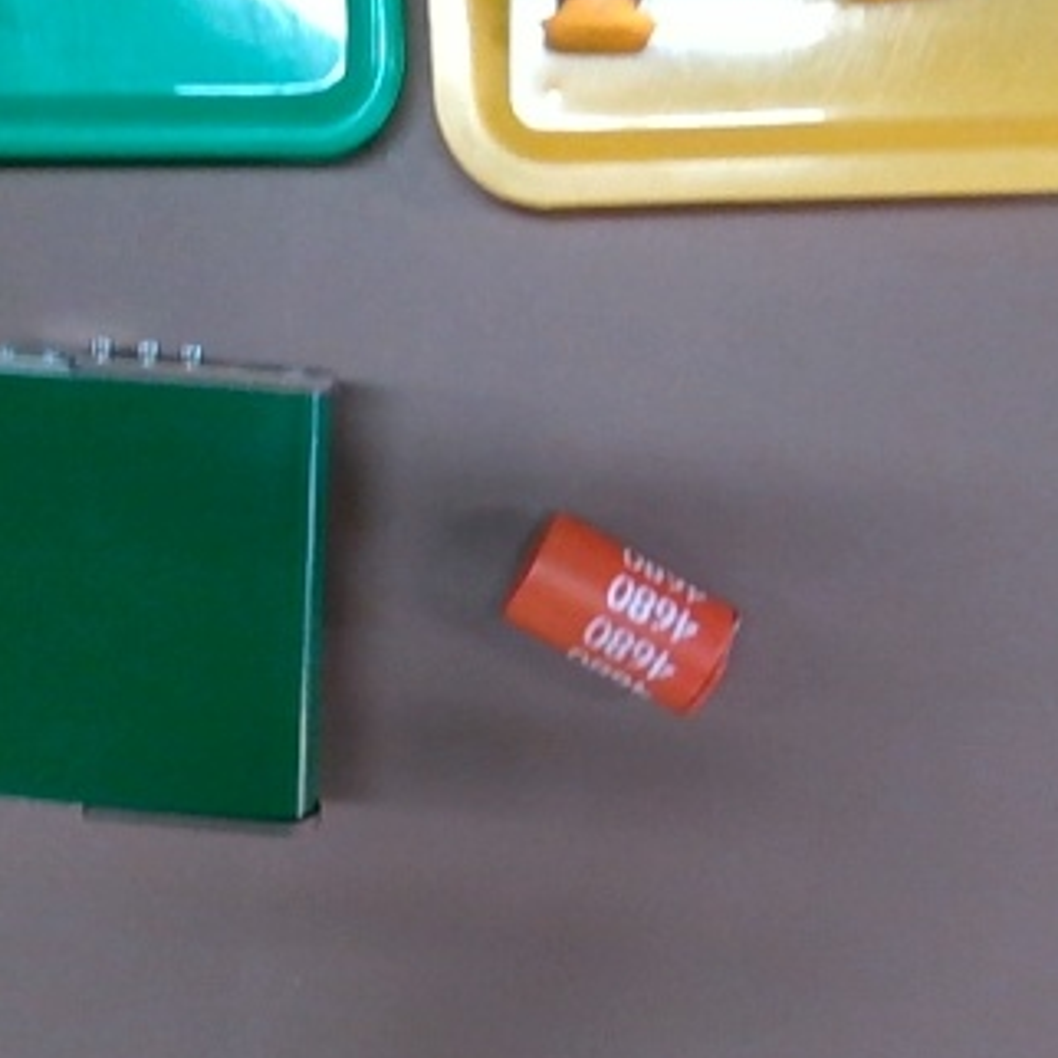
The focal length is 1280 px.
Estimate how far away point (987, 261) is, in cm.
45.1
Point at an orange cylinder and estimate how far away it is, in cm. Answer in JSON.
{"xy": [593, 596], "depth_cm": 45.2}
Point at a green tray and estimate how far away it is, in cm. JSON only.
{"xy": [241, 44], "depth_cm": 43.2}
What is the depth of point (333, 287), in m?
0.46
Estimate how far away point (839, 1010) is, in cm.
55.2
